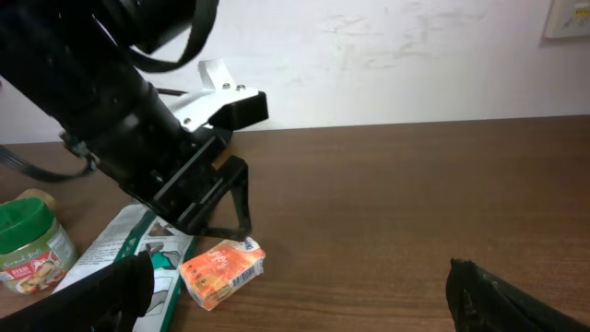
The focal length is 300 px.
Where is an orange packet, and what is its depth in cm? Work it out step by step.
Pixel: (222, 268)
Opposite edges: (189, 292), (257, 243)
Apparent span = sqrt((257 - 189)^2 + (292 - 243)^2) = 84 px
Physical span ≈ 7.7 cm
Depth = focal length * physical span / apparent span = 300 * 7.7 / 84 = 27.5 cm
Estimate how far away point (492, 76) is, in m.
0.538
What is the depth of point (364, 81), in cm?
57.1
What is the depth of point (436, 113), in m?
0.586
